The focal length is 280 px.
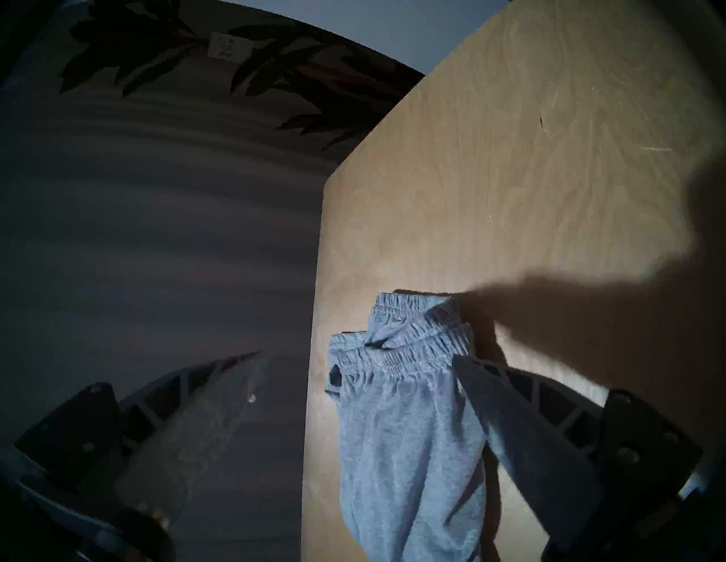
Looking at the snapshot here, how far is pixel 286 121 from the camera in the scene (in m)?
0.998

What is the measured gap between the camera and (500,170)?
169 millimetres

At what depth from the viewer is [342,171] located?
43.5 centimetres

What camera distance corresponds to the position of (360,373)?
21.5cm

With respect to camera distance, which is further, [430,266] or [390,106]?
[390,106]

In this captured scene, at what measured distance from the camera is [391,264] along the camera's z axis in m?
0.277

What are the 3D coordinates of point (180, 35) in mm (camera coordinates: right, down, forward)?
(-506, -694, 609)

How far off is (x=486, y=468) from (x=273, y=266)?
887mm

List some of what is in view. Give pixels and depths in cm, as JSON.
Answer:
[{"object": "grey elastic waistband", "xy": [408, 353], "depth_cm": 17.0}]

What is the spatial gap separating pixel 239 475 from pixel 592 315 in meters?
1.111

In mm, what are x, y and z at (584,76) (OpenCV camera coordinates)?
(122, -110, 115)

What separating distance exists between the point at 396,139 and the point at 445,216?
0.440 ft

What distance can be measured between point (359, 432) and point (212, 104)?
44.92 inches

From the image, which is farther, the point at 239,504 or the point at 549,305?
the point at 239,504

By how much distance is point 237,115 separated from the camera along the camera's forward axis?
92.6 centimetres

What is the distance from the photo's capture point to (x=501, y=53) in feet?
0.551

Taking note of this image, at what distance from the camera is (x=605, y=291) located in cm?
11.0
